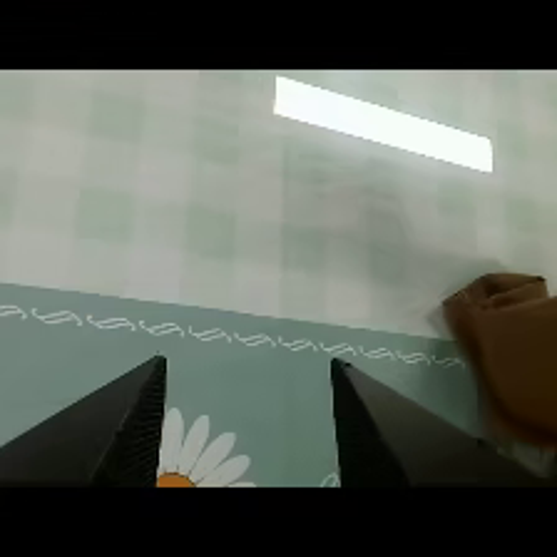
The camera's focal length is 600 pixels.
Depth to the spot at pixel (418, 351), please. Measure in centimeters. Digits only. 48.7
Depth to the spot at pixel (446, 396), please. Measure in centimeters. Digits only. 48.5
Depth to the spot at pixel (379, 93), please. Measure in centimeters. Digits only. 54.9
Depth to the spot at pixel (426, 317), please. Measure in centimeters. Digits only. 50.0
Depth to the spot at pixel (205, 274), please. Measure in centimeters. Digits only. 43.1
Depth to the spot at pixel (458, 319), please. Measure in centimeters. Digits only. 50.9
